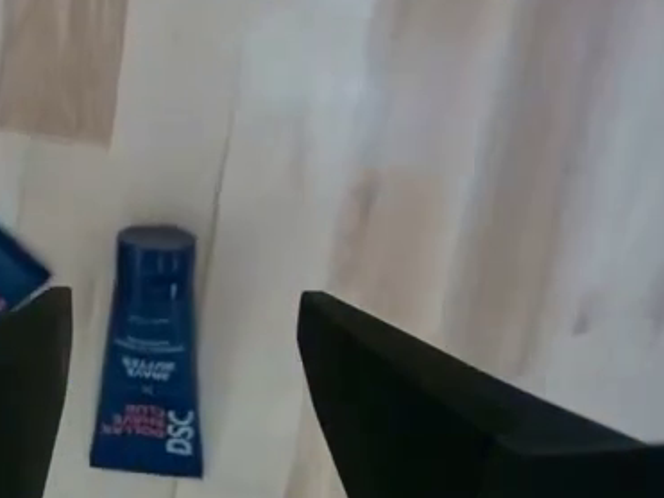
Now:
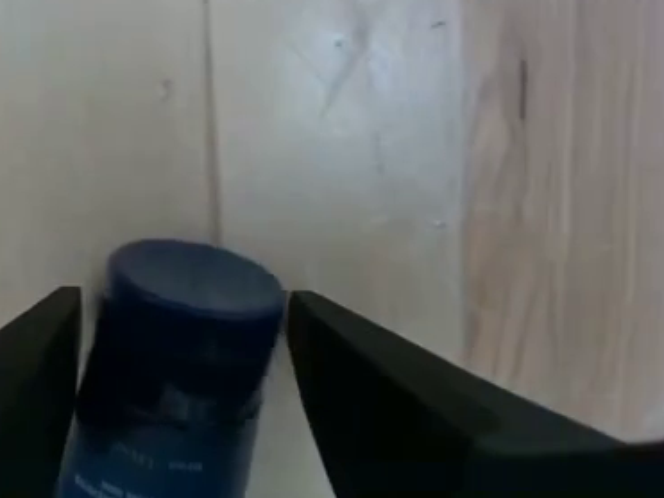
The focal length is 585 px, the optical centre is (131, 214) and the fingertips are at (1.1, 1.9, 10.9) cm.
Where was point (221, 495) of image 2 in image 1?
[180, 333]
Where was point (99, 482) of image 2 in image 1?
[126, 337]
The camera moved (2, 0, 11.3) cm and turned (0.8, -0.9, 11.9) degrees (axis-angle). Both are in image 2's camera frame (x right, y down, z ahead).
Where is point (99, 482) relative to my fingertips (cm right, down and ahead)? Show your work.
Same point in image 1: (126, 337)
Lens distortion: small
With the camera's turn undone = (126, 337) rotated by (-0.8, 0.9, -11.9) degrees = (162, 343)
Parallax in y = 343 - 482 = -139 px
Pixels from centre = 343 - 214 = 129 px
Depth = (focal length * move down - pixels from centre * move ahead) / parallax = (585 * 0 - 129 * 11.3) / (-139) = (0 - 1457.7) / (-139) = -1457.7 / (-139) = 10.5 cm
Right of the camera = (x - centre x) * depth / focal length = (99 - 131) * 10.5 / 585 = -0.6 cm
Down from the camera = (y - centre y) * depth / focal length = (482 - 214) * 10.5 / 585 = 4.8 cm
From the fingertips = (right, down, depth) - fingertips = (-0.6, 4.8, 10.5) - (1.1, 1.9, 10.9) = (-1.7, 2.9, -0.4) cm
If I closed now, would that point be between the fingertips? no
